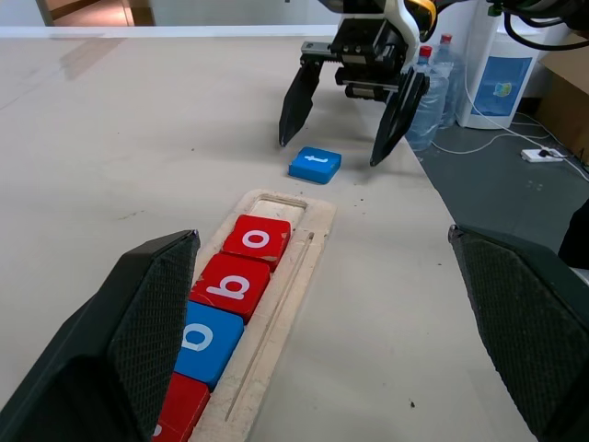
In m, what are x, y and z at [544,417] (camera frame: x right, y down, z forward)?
(0.046, 0.036, 0.066)

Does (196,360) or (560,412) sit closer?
(560,412)

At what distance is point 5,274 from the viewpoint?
0.172m

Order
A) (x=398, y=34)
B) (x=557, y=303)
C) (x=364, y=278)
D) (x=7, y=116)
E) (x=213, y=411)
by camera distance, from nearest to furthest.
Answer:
(x=557, y=303) < (x=213, y=411) < (x=364, y=278) < (x=398, y=34) < (x=7, y=116)

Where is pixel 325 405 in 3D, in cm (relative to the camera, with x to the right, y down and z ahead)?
(1.0, 6.4, 12.7)

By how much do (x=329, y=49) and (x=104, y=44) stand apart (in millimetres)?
398

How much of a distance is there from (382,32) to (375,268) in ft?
0.534

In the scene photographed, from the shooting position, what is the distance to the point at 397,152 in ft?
0.861

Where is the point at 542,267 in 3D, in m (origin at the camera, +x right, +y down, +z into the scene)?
(0.047, 0.008, 0.068)

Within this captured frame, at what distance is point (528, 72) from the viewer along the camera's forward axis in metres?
1.405

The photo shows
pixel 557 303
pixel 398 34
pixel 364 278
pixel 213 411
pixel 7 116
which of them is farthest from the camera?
pixel 7 116

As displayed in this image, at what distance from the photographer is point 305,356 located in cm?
14.3

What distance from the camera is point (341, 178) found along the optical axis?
245mm

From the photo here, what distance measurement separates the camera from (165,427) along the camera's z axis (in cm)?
11.1

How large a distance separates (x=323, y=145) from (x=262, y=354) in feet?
0.576

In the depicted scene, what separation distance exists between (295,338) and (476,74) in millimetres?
1603

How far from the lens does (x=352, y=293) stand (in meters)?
0.168

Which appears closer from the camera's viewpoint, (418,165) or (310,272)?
(310,272)

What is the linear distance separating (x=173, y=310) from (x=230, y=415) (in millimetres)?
58

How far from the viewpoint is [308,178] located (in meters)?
0.243

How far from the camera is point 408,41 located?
0.249 metres

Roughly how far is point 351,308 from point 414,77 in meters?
0.171
